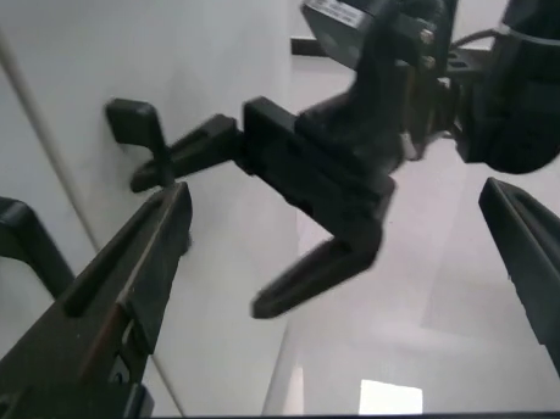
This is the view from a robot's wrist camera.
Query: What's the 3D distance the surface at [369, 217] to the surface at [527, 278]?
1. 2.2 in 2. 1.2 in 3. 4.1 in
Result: 3
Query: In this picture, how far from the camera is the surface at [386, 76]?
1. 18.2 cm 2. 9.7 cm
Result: 1
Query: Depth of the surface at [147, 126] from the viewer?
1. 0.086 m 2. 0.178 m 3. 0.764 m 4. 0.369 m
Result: 2
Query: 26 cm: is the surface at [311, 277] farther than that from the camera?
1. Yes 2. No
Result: 2
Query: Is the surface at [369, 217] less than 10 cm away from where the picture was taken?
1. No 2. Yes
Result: 1
